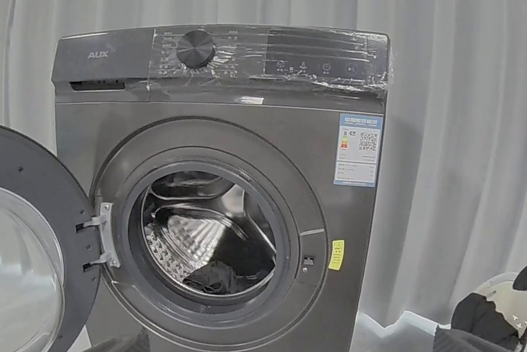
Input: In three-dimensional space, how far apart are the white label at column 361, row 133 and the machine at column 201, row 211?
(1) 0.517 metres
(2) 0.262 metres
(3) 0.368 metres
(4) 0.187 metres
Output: (1)
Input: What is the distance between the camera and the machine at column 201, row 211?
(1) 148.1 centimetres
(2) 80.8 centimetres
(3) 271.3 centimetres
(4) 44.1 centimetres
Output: (2)
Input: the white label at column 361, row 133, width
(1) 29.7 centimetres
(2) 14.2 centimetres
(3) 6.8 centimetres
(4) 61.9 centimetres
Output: (3)
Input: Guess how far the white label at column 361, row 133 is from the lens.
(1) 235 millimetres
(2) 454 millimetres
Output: (2)
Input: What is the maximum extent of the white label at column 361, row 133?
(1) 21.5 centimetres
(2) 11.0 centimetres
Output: (2)
